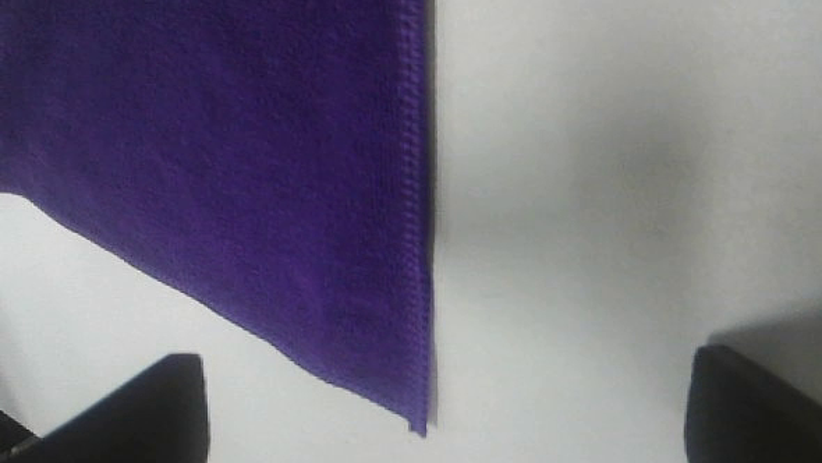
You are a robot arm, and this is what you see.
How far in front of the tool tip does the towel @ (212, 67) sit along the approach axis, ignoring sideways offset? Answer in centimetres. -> 5.9 centimetres
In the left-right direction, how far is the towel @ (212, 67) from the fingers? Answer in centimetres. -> Left: 5.2 centimetres
